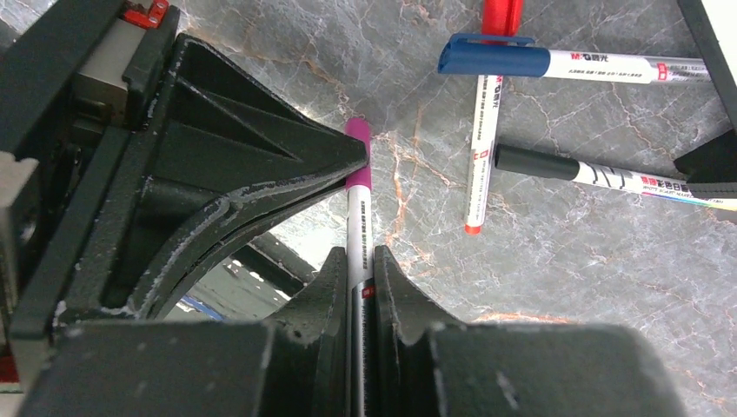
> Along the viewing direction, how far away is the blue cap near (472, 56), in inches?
5.5
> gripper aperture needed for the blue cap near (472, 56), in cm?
1.4
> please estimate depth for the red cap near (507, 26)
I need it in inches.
5.6
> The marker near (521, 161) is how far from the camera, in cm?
18.1
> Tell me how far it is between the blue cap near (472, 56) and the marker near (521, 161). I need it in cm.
6.4
